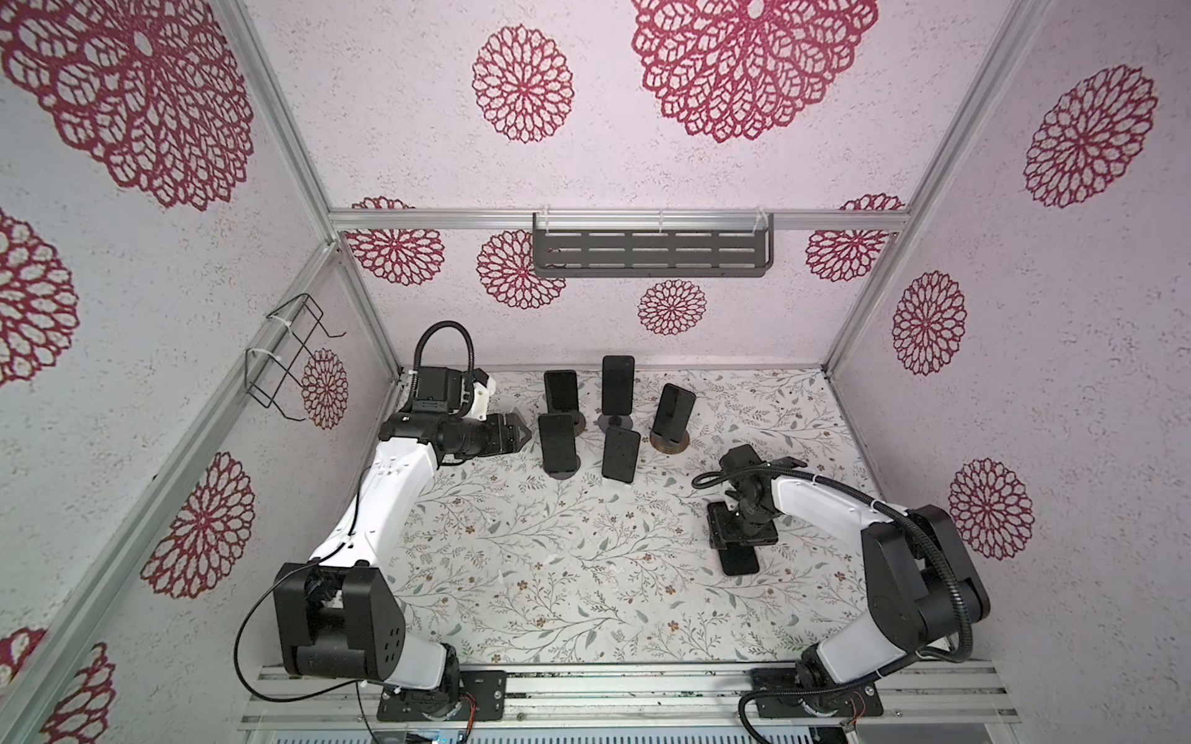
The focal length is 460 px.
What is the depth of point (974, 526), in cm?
82.8
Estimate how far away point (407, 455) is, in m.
0.55
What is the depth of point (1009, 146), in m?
0.75
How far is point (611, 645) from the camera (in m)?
0.81
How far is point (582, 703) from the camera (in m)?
0.75
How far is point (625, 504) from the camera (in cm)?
98.8
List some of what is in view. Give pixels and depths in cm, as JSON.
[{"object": "grey round stand", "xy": [621, 421], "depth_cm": 112.1}, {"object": "black phone", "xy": [618, 376], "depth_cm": 102.1}]
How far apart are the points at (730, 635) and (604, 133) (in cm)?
93.0
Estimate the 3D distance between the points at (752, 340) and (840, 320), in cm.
21.6
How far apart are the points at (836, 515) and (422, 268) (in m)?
0.95
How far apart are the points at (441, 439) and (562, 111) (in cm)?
62.2
